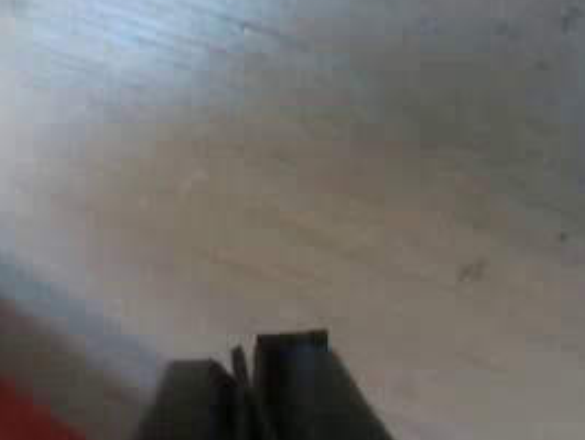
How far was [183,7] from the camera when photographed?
0.18 m

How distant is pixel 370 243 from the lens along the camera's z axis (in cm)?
18.7

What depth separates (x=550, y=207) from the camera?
184mm

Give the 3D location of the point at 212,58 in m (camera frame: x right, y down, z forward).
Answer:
(-0.011, -0.022, 0.182)

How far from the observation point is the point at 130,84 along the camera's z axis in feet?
0.60

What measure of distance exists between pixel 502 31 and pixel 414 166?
0.02 m

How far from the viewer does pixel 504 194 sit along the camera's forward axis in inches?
7.25

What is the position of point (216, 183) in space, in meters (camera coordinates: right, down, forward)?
(-0.011, -0.005, 0.186)

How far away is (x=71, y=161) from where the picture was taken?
186 mm

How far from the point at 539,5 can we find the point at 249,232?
50 millimetres

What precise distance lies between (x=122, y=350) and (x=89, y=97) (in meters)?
0.04

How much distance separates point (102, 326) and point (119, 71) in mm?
37

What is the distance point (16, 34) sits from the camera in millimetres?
182

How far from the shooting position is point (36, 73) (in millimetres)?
184

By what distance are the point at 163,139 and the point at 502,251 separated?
0.05 metres

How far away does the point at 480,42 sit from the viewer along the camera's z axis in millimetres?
179

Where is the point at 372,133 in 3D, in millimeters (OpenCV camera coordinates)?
(11, -12, 183)
